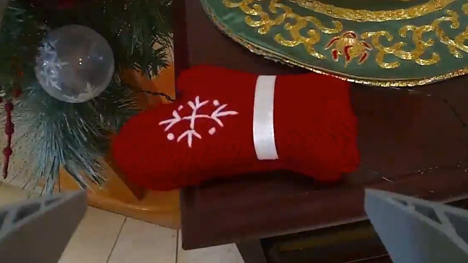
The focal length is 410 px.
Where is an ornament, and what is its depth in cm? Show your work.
Location: (73, 67)
Opposite edges: (65, 101), (84, 26)
Apparent span = √((84 − 65)² + (101 − 26)²) = 77 px
Physical span ≈ 7.6 cm
Depth = focal length × physical span / apparent span = 410 × 7.6 / 77 = 40.5 cm
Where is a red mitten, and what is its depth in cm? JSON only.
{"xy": [234, 122], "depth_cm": 19.5}
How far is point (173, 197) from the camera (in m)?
0.783
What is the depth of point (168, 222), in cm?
86.5
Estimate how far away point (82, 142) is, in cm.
45.3
